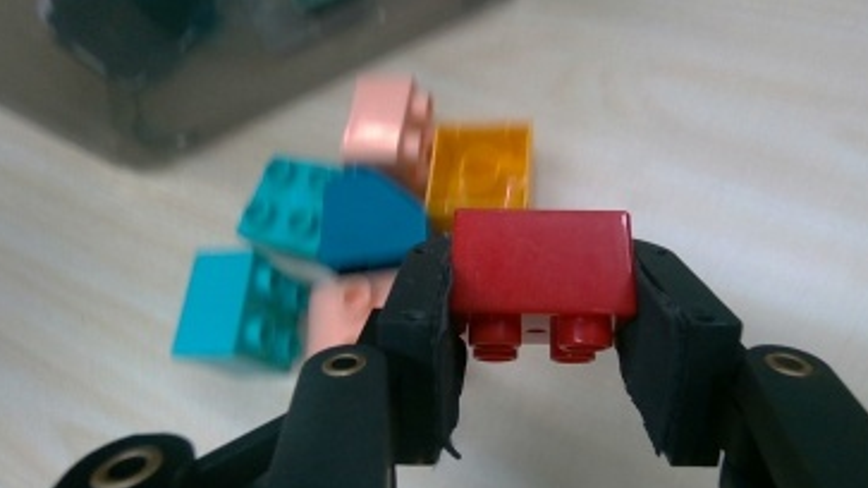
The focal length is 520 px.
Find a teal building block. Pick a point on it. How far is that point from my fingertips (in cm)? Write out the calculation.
Where the fingertips would meet: at (532, 274), depth ~ 11.2 cm
Teal building block: at (245, 307), depth ~ 14.5 cm
Ahead = object depth - fingertip depth = 14.5 - 11.2 = 3.3 cm
Right of the fingertips ~ -7.8 cm
Down from the fingertips ~ 1.1 cm
Distance = sqrt(ahead**2 + right**2 + down**2) = sqrt(3.3**2 + (-7.8)**2 + 1.1**2) = 8.5 cm
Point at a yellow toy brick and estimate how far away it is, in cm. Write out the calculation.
Position in the image: (479, 168)
Edge pixels: (431, 177), (529, 177)
Span in pixels = 529 - 431 = 98 px
True span ~ 3.1 cm
Distance from the camera = focal length * true span / span in pixels = 520 * 3.1 / 98 = 16.4 cm
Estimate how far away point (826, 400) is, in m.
0.061
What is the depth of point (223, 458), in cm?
6.2
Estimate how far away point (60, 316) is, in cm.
18.8
